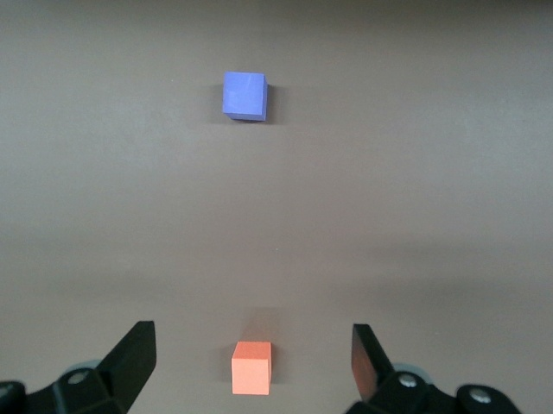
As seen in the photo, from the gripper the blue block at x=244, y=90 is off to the left.
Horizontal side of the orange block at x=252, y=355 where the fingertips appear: right
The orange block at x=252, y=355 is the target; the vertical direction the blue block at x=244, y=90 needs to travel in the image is down.
